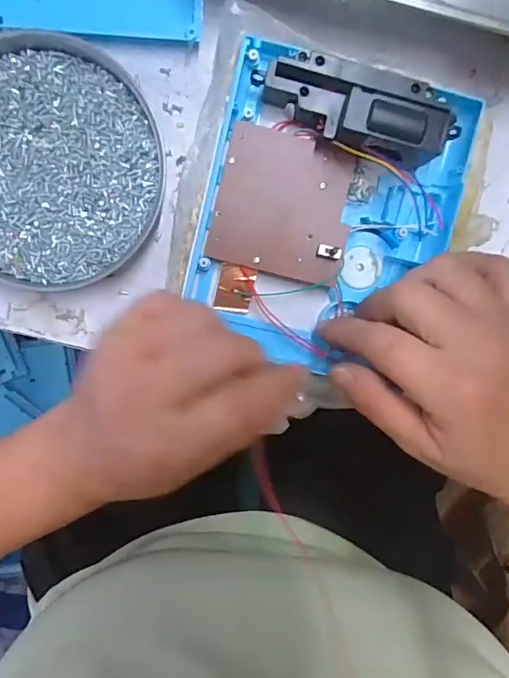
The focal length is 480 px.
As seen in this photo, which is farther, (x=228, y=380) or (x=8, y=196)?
(x=8, y=196)

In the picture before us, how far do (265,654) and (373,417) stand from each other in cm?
11.4

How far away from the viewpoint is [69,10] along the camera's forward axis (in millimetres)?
273

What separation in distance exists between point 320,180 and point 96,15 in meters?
0.162

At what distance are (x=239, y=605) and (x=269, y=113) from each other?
0.251 metres

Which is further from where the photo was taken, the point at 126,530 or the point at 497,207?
the point at 126,530

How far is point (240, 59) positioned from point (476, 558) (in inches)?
27.18

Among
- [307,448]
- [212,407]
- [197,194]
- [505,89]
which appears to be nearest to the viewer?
[212,407]

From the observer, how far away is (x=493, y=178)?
302mm

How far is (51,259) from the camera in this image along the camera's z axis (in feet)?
0.932

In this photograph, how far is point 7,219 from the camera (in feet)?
0.913

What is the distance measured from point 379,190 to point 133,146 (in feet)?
0.470

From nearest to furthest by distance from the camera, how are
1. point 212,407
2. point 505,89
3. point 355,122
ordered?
point 212,407, point 355,122, point 505,89

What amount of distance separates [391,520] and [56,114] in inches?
19.31

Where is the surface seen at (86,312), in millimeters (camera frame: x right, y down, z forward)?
(-106, -17, 301)

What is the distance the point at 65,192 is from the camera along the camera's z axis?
283 millimetres

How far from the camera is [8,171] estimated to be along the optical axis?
0.279m

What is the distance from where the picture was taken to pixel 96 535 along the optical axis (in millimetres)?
366

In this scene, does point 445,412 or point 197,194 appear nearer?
point 445,412

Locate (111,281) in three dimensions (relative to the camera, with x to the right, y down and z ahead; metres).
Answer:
(-0.089, -0.036, 0.297)

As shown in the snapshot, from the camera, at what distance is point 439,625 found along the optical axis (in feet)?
0.753

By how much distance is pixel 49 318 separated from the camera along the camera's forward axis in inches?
11.86

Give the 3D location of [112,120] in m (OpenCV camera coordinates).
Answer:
(-0.082, -0.126, 0.277)
